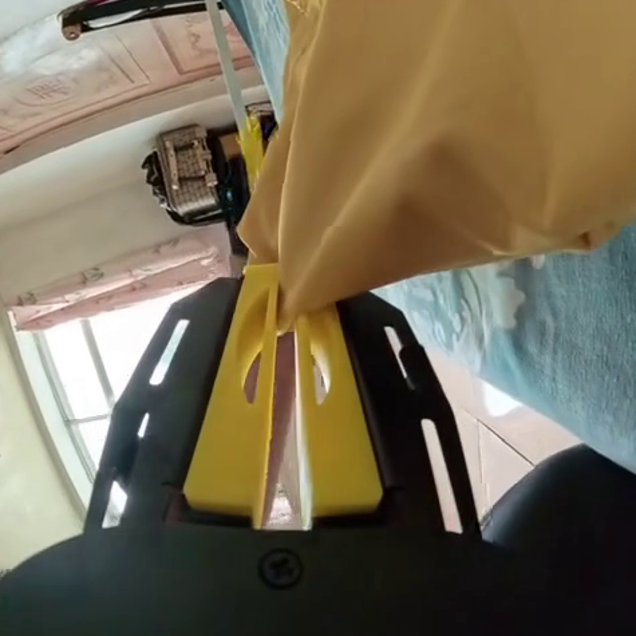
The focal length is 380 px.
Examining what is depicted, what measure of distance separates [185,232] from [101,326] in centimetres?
127.1

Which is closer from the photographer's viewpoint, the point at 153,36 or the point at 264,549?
the point at 264,549

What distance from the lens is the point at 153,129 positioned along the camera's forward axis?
201.5 centimetres

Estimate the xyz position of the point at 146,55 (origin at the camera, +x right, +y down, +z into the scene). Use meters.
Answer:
(-0.786, -1.214, 1.353)

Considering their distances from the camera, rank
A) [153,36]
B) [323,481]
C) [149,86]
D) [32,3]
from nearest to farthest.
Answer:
[323,481], [32,3], [153,36], [149,86]

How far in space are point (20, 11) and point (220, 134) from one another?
5.630ft

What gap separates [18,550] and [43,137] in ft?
11.00

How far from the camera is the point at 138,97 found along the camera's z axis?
173.0 centimetres

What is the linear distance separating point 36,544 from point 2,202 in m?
3.02

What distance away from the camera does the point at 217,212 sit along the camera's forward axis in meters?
2.47

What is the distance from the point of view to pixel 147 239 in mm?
2962

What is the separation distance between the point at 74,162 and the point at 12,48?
130.7 cm

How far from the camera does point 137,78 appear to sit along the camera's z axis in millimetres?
1524

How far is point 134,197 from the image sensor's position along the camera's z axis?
285.7cm

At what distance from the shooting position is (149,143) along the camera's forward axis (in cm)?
222.6

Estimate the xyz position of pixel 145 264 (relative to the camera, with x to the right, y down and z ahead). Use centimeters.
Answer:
(-146.7, -43.7, 293.7)

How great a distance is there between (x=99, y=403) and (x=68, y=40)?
340.4 centimetres

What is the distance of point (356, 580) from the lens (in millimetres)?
47

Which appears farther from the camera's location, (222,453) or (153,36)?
(153,36)

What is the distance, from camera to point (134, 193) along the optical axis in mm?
2849

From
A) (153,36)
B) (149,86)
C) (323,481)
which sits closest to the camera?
(323,481)

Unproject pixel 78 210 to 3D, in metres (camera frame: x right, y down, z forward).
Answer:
(-2.108, -0.912, 2.780)

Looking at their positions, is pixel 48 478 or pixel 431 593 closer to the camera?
pixel 431 593
